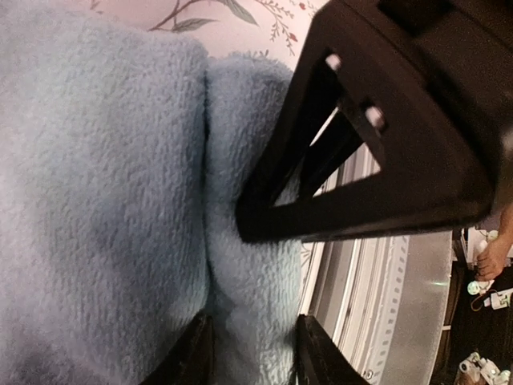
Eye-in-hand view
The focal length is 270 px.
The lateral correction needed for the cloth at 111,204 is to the left.
